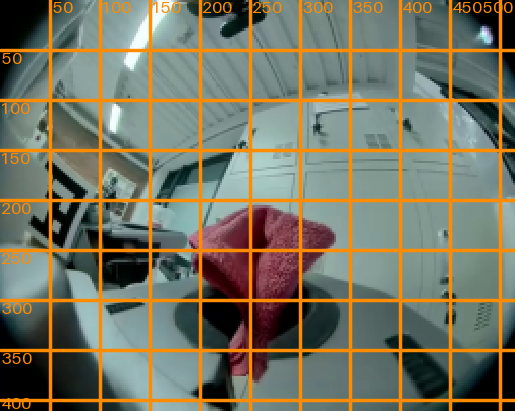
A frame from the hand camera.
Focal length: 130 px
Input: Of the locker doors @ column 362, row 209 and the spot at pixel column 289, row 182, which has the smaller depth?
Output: The locker doors @ column 362, row 209
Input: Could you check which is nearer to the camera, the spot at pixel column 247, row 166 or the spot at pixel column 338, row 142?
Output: The spot at pixel column 338, row 142
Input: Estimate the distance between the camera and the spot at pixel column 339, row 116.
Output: 350 mm
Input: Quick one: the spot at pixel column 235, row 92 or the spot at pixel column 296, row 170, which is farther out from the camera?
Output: The spot at pixel column 235, row 92
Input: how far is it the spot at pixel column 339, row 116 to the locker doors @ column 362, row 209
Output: 368 mm
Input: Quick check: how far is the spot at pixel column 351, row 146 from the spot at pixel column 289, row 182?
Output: 207 mm
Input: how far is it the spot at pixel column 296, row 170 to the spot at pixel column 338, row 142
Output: 157 mm
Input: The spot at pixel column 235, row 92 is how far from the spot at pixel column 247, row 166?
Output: 1658 mm
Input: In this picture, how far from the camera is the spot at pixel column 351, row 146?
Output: 283 mm
